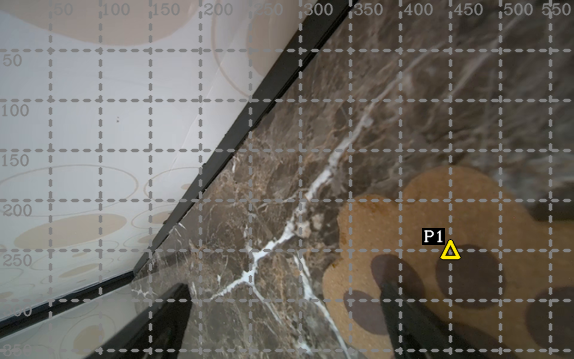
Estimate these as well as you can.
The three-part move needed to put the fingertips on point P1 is 3 in to the right, 1 in up and 0 in back.
